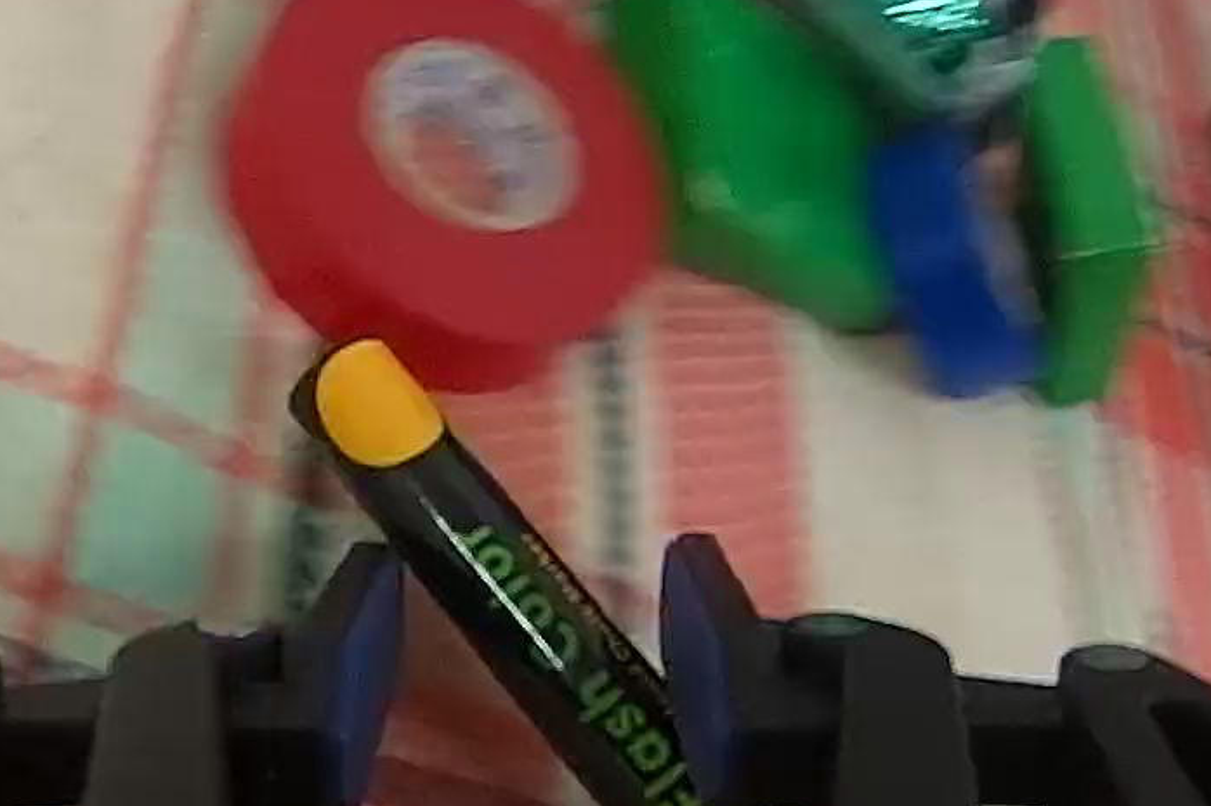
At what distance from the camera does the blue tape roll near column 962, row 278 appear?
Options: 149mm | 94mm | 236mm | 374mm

236mm

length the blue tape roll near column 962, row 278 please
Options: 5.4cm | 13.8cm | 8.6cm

5.4cm

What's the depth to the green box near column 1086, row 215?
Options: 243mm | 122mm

243mm

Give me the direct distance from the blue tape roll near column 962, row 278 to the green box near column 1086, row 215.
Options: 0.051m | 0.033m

0.033m

